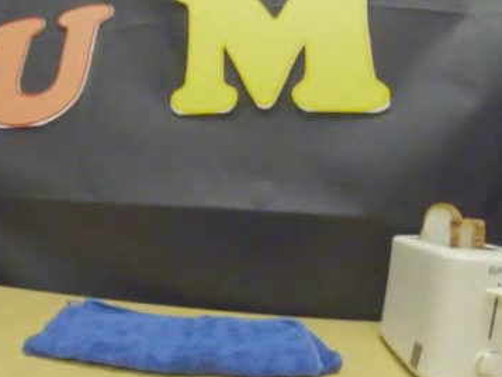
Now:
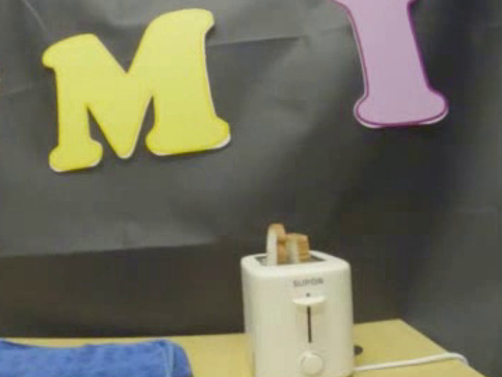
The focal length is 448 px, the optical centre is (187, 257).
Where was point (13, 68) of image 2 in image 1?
[132, 1]
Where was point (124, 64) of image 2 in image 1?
[272, 8]
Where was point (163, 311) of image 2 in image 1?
[287, 286]
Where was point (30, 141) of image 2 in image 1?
[146, 79]
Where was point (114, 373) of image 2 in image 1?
[254, 355]
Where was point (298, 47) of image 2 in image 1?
[466, 23]
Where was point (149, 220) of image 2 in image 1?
[287, 181]
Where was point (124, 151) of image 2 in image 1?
[264, 101]
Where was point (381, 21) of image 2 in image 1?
out of view
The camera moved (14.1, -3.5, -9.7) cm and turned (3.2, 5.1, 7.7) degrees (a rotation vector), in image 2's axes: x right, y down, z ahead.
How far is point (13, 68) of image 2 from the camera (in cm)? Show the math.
Match in image 1: (132, 1)
Lens distortion: too large to triangulate
Depth by eye ≈ 85.5 cm
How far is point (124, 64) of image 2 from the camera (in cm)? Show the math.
Match in image 1: (272, 8)
Lens distortion: too large to triangulate
Depth by eye ≈ 77.7 cm
